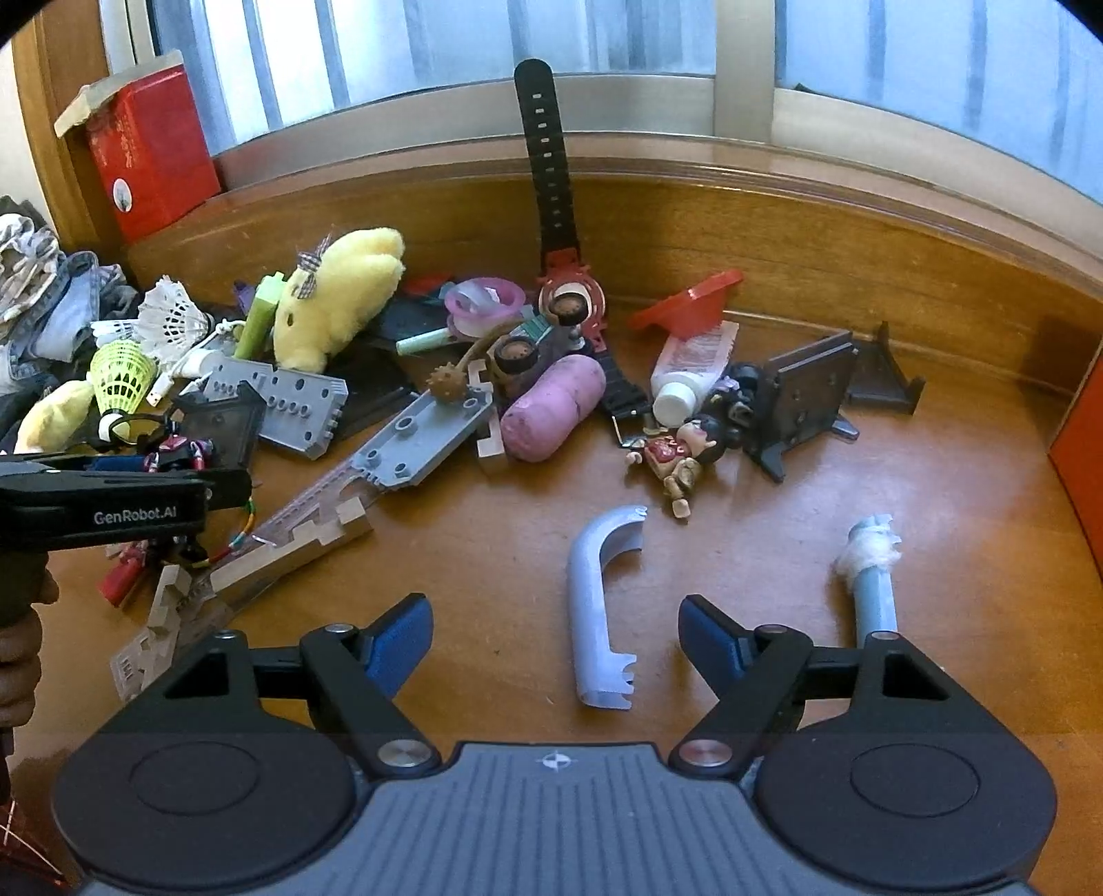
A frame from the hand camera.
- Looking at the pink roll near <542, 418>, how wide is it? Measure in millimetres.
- Around 25 millimetres, I'd say.
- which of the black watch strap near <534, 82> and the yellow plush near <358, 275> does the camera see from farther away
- The yellow plush is further away.
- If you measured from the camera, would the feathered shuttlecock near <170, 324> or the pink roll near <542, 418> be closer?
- The pink roll is the nearer one.
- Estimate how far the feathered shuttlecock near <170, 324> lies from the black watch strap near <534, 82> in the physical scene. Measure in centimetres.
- Somewhere around 31.7 centimetres.
